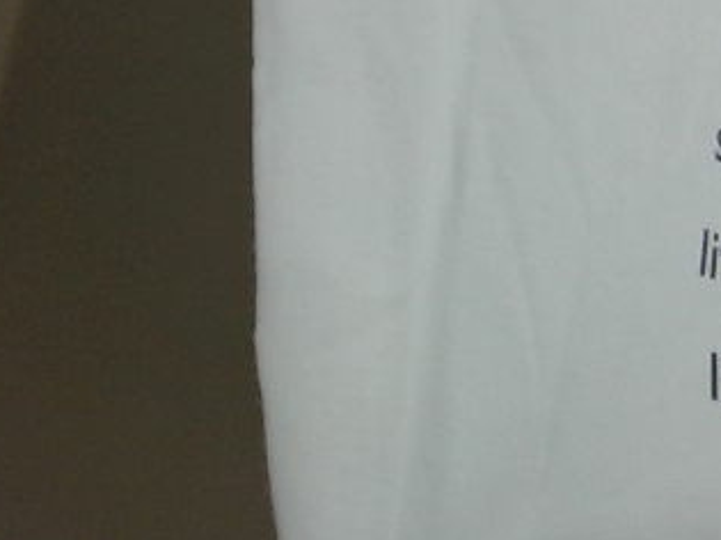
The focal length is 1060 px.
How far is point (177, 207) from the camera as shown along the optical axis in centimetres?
22.1

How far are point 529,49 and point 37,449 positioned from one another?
132 millimetres

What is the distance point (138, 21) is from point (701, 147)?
12.4 cm

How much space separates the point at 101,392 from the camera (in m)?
0.224

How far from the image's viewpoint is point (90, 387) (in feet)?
0.732

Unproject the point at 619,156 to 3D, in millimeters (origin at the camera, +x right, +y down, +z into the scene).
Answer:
(54, -24, 229)

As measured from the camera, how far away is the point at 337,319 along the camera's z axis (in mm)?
192

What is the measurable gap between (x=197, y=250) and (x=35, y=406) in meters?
0.047

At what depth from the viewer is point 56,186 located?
214 mm

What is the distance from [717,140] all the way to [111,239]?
132mm

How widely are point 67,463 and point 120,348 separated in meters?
0.027

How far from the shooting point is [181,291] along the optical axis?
0.738ft

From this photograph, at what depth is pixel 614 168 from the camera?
0.229 meters

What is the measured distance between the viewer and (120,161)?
0.711ft

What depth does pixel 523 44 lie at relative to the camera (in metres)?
0.219

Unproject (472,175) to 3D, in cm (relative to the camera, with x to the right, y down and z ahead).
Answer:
(2.2, -1.9, 21.2)

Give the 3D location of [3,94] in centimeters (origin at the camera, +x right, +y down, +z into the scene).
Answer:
(-7.2, -3.5, 20.9)
